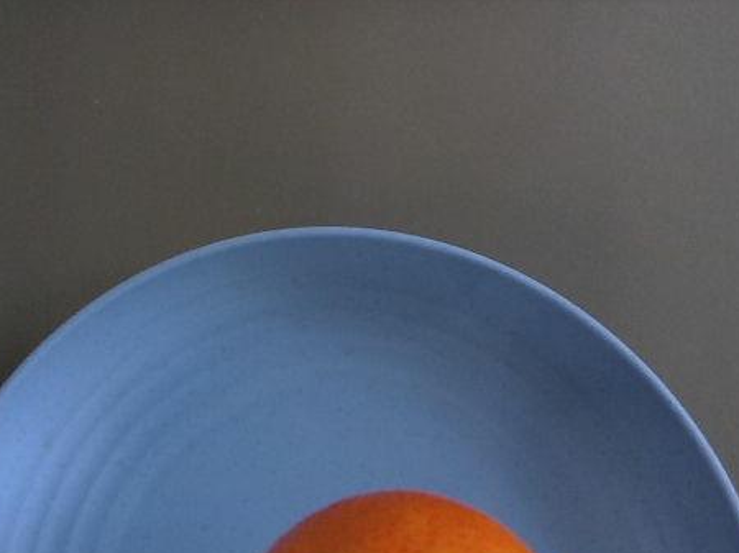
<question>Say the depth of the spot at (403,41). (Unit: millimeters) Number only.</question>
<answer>246</answer>
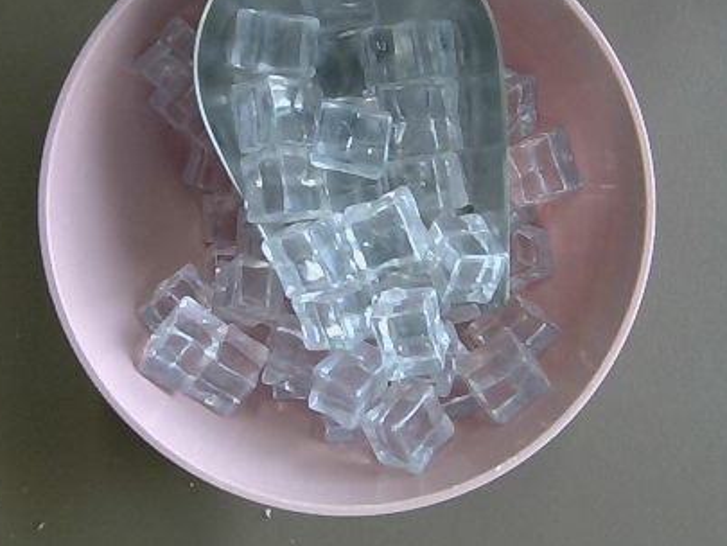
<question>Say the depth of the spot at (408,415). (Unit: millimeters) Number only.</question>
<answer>289</answer>
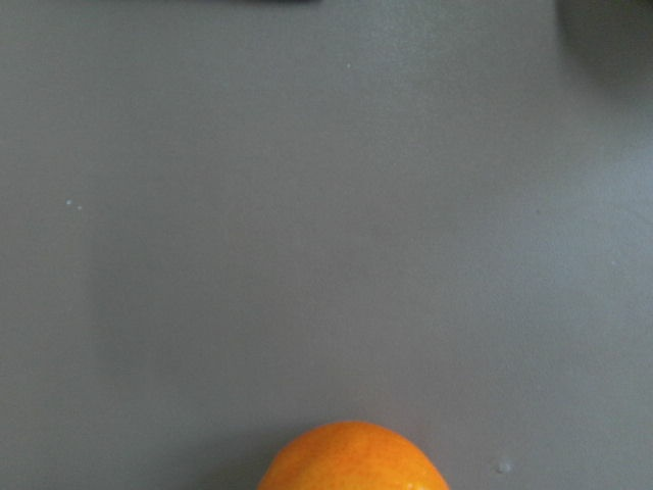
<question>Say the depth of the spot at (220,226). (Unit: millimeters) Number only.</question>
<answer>196</answer>
